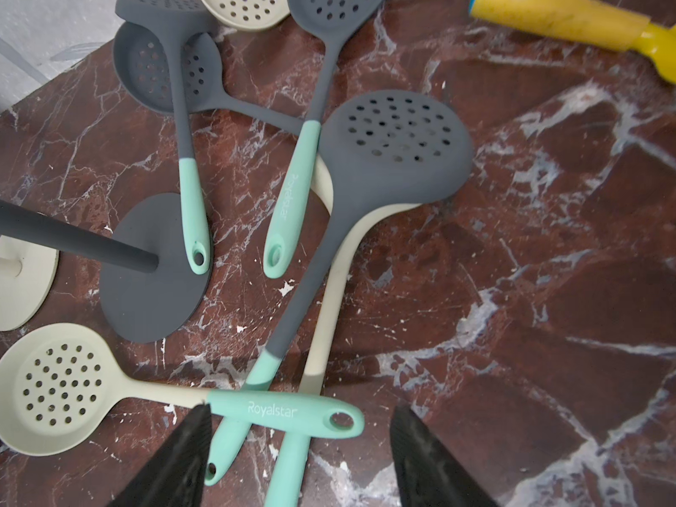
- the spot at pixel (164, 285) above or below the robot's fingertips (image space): above
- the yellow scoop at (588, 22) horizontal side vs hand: right
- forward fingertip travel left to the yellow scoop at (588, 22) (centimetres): 17
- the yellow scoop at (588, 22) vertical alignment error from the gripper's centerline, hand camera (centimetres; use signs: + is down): -13
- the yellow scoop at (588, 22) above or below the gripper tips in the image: above
